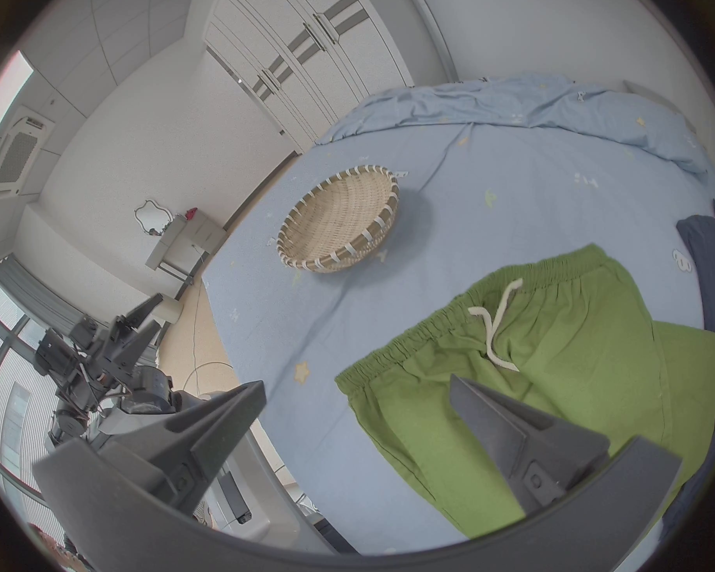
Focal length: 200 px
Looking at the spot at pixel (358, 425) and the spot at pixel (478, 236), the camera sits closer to the spot at pixel (358, 425).
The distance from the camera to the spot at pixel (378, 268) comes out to 0.341 m.
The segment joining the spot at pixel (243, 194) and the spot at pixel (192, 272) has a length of 1.477 m.
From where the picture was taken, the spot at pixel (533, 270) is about 0.164 m away.
